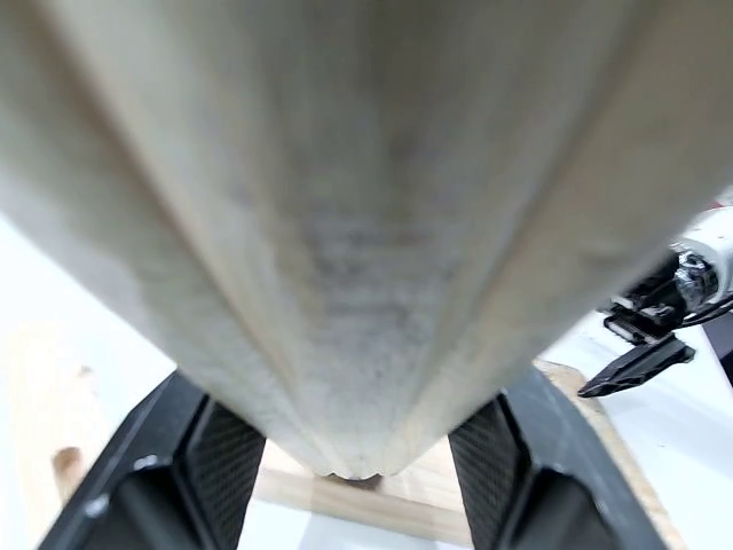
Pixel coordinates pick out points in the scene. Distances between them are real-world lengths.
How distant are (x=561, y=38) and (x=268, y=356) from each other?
5.1 cm

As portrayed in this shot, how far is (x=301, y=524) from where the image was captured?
0.166m

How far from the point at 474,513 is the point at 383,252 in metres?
0.061

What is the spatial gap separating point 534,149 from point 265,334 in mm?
40

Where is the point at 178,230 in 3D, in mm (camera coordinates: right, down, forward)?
(-21, -7, 38)

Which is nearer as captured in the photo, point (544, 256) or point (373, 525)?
point (544, 256)

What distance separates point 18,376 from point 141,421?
0.627 feet

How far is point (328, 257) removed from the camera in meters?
0.040

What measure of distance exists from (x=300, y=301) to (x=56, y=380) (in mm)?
206

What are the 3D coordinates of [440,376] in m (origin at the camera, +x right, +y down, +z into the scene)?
(0.012, 0.014, 0.058)

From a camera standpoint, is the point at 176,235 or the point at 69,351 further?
the point at 69,351

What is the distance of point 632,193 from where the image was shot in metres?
0.035

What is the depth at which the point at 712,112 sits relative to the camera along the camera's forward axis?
30 mm

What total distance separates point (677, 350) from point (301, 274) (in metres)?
0.331

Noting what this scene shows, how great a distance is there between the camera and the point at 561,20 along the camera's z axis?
2.8 centimetres

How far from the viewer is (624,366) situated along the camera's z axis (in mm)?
277

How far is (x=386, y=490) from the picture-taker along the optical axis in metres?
0.186

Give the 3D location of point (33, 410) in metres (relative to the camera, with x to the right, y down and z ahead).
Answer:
(-0.168, 0.059, 0.172)

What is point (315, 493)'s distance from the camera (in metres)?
0.178

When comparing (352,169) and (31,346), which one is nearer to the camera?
(352,169)

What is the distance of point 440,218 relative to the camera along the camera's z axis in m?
0.037
